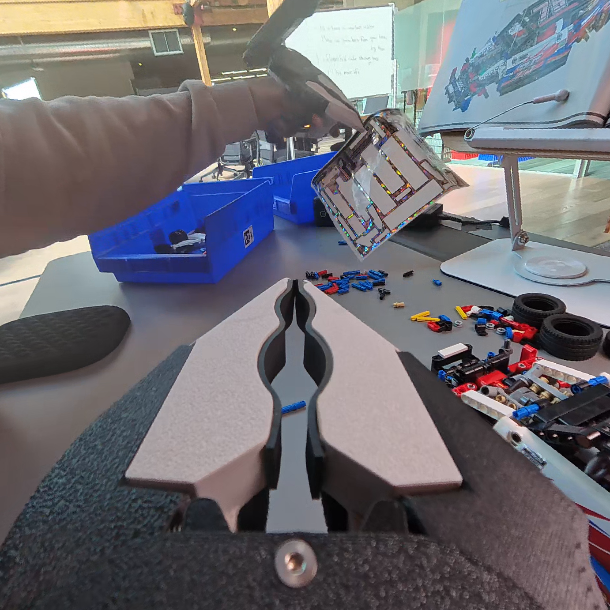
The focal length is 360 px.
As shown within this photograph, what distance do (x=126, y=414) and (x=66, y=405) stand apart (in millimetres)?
320

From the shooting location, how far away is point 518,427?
197 millimetres

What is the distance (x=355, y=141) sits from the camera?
0.51 metres

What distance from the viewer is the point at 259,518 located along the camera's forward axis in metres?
0.21

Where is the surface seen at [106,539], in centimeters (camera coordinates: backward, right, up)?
(-5.4, -3.1, -3.7)

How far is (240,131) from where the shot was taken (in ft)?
1.66

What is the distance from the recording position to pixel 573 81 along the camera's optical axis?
340mm

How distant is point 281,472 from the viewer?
0.24 m

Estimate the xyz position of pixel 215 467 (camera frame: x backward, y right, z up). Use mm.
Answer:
(-64, -17, -30)

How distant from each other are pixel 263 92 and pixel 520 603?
0.57 metres

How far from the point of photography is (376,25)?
2862mm

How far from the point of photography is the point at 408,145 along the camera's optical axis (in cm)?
47.5

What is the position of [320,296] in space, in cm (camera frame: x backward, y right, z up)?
(-12.0, 0.5, 0.3)

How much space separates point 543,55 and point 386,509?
0.48m

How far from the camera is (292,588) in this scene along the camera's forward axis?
0.152 ft
